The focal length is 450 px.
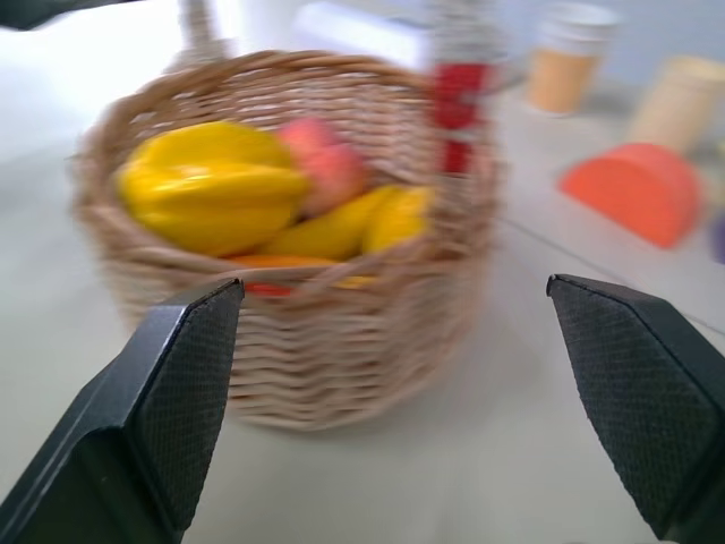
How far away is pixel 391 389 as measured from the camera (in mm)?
189

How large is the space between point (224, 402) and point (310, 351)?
69 millimetres

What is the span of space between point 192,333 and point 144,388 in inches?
0.55

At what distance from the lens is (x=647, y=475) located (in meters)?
0.069

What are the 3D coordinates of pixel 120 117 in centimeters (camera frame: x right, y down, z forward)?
(-11.6, -7.6, 21.8)

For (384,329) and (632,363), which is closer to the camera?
(632,363)

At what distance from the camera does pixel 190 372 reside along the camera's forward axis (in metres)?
0.072

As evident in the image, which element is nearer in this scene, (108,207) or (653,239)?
(108,207)

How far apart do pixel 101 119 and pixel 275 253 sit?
10.4cm

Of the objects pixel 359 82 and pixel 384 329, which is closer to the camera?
pixel 384 329

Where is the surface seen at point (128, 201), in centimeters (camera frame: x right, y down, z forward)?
(-9.7, -3.0, 18.9)

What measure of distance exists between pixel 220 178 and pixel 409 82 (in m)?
0.134

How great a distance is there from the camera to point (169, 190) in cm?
18.3

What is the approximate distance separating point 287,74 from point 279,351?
0.644ft

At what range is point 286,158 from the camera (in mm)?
240

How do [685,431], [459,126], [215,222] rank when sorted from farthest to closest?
[215,222] > [459,126] > [685,431]

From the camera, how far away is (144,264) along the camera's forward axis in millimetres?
150

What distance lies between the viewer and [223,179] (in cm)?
19.3

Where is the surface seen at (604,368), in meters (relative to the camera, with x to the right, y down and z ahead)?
(0.045, 0.018, 0.081)

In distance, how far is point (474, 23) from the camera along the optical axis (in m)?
0.116

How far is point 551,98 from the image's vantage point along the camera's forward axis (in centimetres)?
47.9

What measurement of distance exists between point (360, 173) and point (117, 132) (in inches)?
5.42

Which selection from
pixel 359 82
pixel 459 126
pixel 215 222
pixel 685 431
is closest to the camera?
pixel 685 431
